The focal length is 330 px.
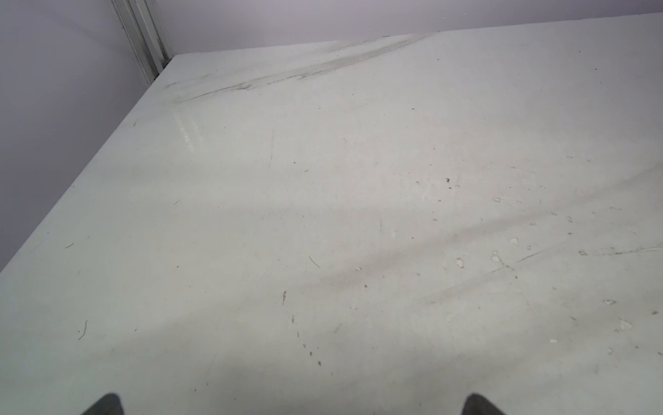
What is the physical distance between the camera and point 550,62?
318mm

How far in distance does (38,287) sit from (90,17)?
0.290 meters

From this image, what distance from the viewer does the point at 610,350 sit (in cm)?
15.5

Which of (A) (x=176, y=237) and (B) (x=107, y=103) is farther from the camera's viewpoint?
(B) (x=107, y=103)

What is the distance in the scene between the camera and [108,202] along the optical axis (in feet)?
0.799

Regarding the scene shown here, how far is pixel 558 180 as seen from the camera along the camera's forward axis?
22.4 cm

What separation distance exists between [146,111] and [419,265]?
0.992 feet

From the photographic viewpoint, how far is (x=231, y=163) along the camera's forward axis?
0.859 feet

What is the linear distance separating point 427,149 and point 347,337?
0.482 feet

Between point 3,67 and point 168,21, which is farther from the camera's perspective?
point 168,21

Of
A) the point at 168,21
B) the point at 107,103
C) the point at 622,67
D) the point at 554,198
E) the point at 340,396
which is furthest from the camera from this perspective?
the point at 168,21

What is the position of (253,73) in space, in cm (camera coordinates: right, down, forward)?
(-8.6, -13.5, 36.1)

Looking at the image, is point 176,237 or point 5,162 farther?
point 5,162

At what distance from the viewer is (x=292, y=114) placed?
11.80 inches

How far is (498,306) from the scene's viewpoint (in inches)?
6.72

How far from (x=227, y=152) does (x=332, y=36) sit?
0.223m

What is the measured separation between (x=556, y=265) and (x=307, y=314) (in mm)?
130

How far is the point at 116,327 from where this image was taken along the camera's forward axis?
17.3 centimetres

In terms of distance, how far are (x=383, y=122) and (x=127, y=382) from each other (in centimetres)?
24.0

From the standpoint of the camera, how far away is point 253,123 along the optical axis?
0.296 m

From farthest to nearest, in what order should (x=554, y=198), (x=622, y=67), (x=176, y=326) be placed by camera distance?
(x=622, y=67) → (x=554, y=198) → (x=176, y=326)

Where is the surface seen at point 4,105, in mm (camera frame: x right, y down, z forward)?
(-267, -78, 247)

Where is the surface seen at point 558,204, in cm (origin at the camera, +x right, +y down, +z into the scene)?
(13.1, -0.1, 21.1)
